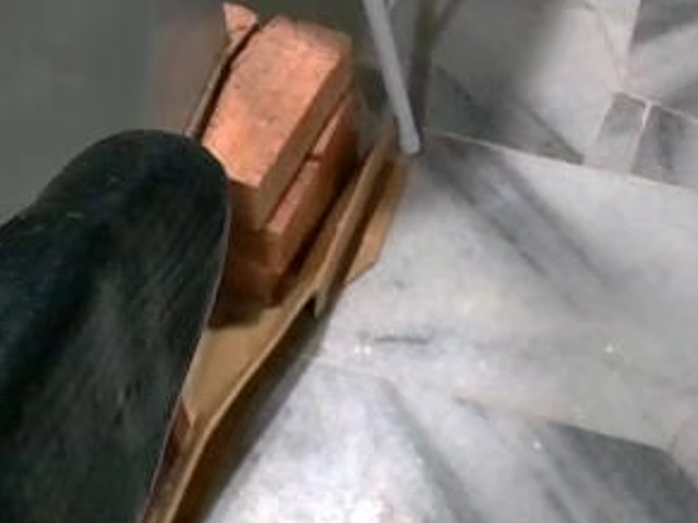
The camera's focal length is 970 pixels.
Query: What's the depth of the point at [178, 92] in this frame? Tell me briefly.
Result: Estimated at 0.779 metres.
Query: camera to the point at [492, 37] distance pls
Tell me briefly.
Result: About 1.168 metres from the camera.
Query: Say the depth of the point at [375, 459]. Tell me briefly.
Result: About 0.881 metres.
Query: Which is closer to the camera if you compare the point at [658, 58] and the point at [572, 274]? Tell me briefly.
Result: The point at [572, 274] is nearer.
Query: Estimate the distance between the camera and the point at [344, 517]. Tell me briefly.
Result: It's 0.854 metres away.
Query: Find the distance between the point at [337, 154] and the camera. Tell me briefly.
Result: 0.950 metres, roughly.
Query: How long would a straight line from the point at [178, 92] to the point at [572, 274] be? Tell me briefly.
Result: roughly 0.438 metres
